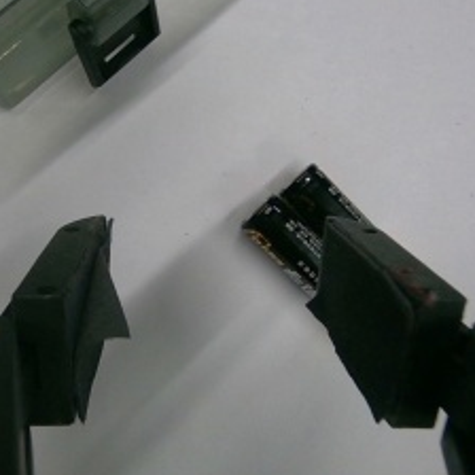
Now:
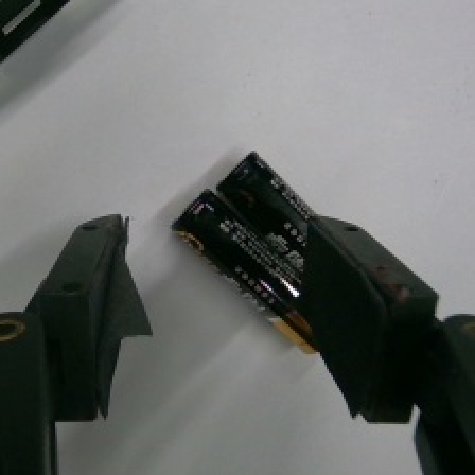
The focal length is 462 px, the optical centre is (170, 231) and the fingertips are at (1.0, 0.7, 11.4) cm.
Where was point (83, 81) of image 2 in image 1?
[166, 102]
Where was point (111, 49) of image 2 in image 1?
[190, 76]
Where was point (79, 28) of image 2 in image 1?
[163, 58]
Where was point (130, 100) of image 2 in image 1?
[205, 119]
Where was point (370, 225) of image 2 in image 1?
[406, 231]
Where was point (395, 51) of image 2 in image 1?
[433, 81]
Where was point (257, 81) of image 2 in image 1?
[314, 104]
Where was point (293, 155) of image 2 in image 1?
[345, 169]
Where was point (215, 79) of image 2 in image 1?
[277, 102]
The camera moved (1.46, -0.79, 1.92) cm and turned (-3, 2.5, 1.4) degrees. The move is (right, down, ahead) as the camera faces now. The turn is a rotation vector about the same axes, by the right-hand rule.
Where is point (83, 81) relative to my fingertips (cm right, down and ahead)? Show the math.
Same point in image 1: (166, 102)
Lens distortion: small
Corrected for the turn = (166, 102) rotated by (3, -2.5, -1.4) degrees = (142, 76)
Disparity in x = 142 − 83 = 59 px
Pixels from centre = 142 − 170 = -28 px
Depth = (focal length × move right − pixels from centre × move ahead) / disparity = (462 × 1.46 − (-28) × 1.92) / 59 = (674.52 − (-53.76)) / 59 = 728.28 / 59 = 12.3 cm
Right of the camera = (x − centre x) × depth / focal length = (83 − 170) × 12.3 / 462 = -2.3 cm
Down from the camera = (y − centre y) × depth / focal length = (81 − 231) × 12.3 / 462 = -4.0 cm
Offset = (right, down, depth) − fingertips = (-2.3, -4.0, 12.3) − (1.0, 0.7, 11.4) = (-3.3, -4.7, 0.9) cm
Would closing now pinch that exact spot? no
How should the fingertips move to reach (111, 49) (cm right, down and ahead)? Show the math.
Same point in image 1: (190, 76)
Lens distortion: small
Corrected for the turn = (190, 76) rotated by (3, -2.5, -1.4) degrees = (166, 49)
Disparity in x = 166 − 111 = 55 px
Pixels from centre = 166 − 170 = -4 px
Depth = (focal length × move right − pixels from centre × move ahead) / disparity = (462 × 1.46 − (-4) × 1.92) / 55 = (674.52 − (-7.68)) / 55 = 682.2 / 55 = 12.4 cm
Right of the camera = (x − centre x) × depth / focal length = (111 − 170) × 12.4 / 462 = -1.6 cm
Down from the camera = (y − centre y) × depth / focal length = (49 − 231) × 12.4 / 462 = -4.9 cm
Offset = (right, down, depth) − fingertips = (-1.6, -4.9, 12.4) − (1.0, 0.7, 11.4) = (-2.6, -5.6, 1.0) cm
Would closing now pinch that exact spot? no
